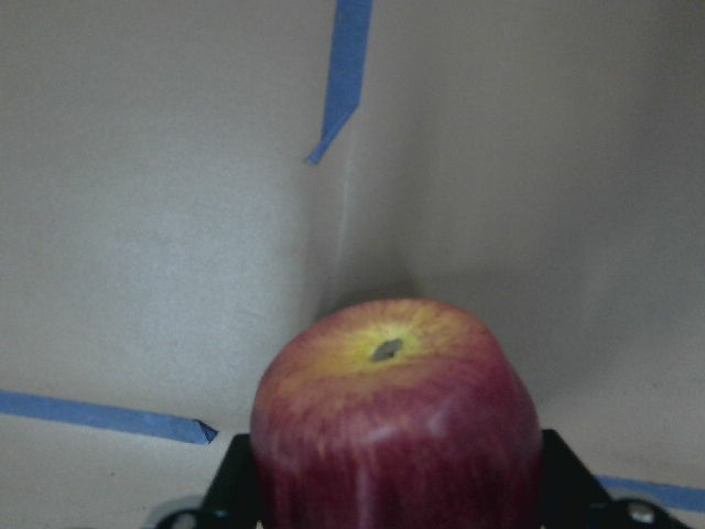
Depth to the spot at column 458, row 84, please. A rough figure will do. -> ~0.14 meters
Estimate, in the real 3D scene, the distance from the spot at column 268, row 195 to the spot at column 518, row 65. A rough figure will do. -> ~0.08 meters
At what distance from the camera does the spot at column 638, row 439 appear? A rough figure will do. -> ~0.17 meters
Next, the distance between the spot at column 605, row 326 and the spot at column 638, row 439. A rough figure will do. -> ~0.04 meters
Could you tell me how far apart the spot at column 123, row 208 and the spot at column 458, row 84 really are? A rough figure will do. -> ~0.11 meters
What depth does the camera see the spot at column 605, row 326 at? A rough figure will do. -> ~0.16 meters
